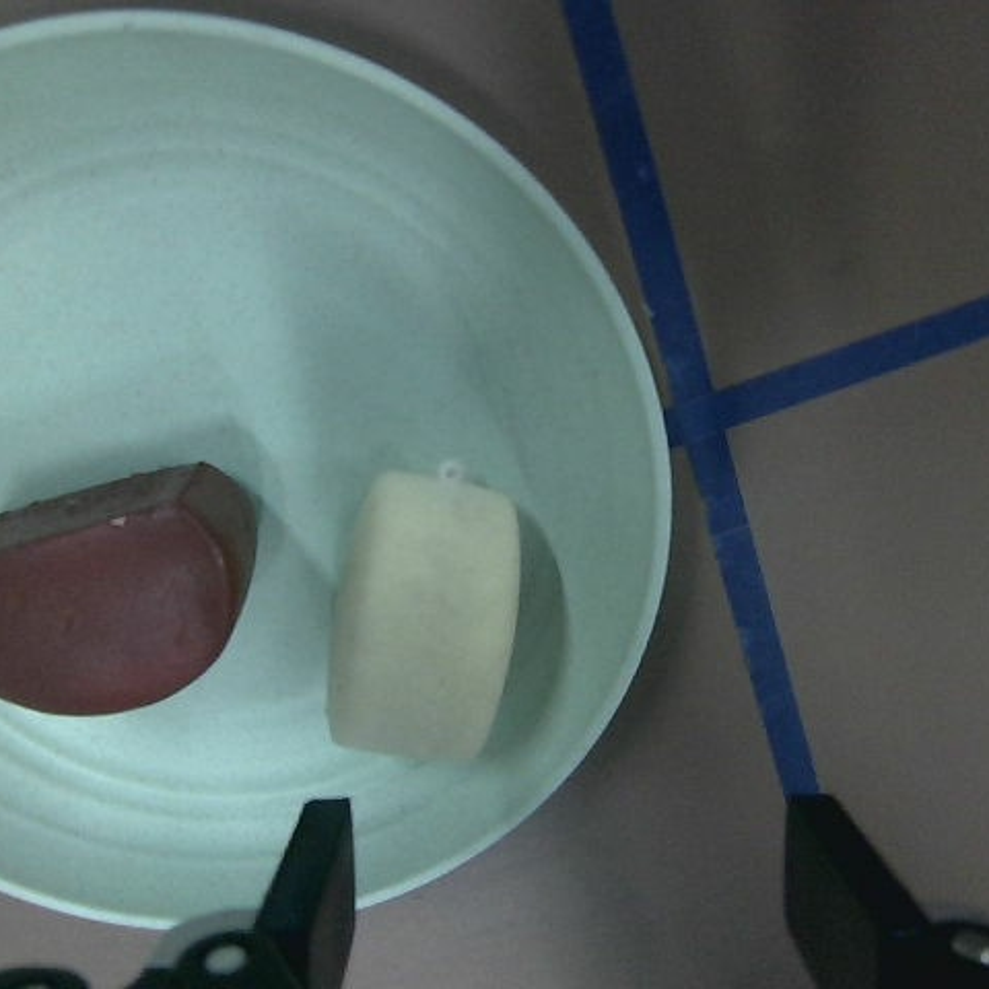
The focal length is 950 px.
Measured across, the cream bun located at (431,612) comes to 3.9 cm.
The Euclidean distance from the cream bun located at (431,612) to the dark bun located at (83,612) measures 7.0 cm.
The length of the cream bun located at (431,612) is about 6.5 cm.
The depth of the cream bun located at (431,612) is 20.9 cm.
